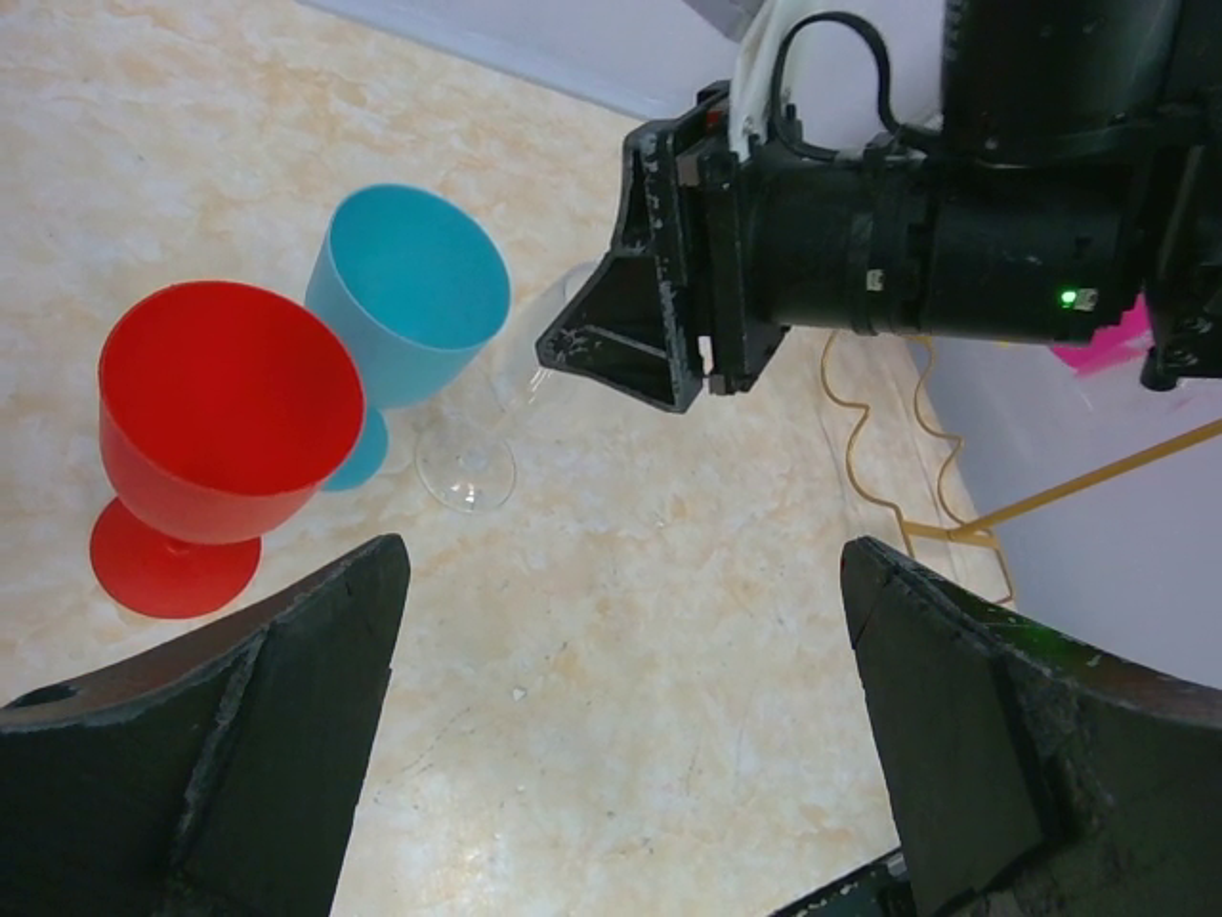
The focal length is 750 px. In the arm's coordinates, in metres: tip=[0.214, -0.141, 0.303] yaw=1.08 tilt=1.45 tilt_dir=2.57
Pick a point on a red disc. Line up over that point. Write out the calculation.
Red disc: pixel (155, 574)
Spot straight below the gripper: (309, 764)
Offset right in the image ~ -0.090 m
Offset up in the image ~ 0.077 m
Image right, in the arm's axes = (cos(yaw), sin(yaw)) = (cos(1.08), sin(1.08)) = (0.471, 0.882)
Image up, in the arm's axes = (-sin(yaw), cos(yaw)) = (-0.882, 0.471)
Move = offset right * image right + offset up * image up = -0.090 * (0.471, 0.882) + 0.077 * (-0.882, 0.471) = (-0.110, -0.043) m
New position = tip + move = (0.214, -0.141) + (-0.110, -0.043) = (0.104, -0.184) m
Length of the move = sqrt((-0.110)**2 + (-0.043)**2) = 0.118 m
Lined up before moving (within 0.02 m)? 0.118 >= 0.02, so no
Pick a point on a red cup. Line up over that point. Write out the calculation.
Red cup: pixel (231, 390)
Spot straight below the gripper: (309, 764)
Offset right in the image ~ -0.081 m
Offset up in the image ~ 0.118 m
Image right, in the arm's axes = (cos(yaw), sin(yaw)) = (cos(1.08), sin(1.08)) = (0.471, 0.882)
Image up, in the arm's axes = (-sin(yaw), cos(yaw)) = (-0.882, 0.471)
Move = offset right * image right + offset up * image up = -0.081 * (0.471, 0.882) + 0.118 * (-0.882, 0.471) = (-0.142, -0.016) m
New position = tip + move = (0.214, -0.141) + (-0.142, -0.016) = (0.072, -0.157) m
Length of the move = sqrt((-0.142)**2 + (-0.016)**2) = 0.143 m
Lined up before moving (within 0.02 m)? 0.143 >= 0.02, so no
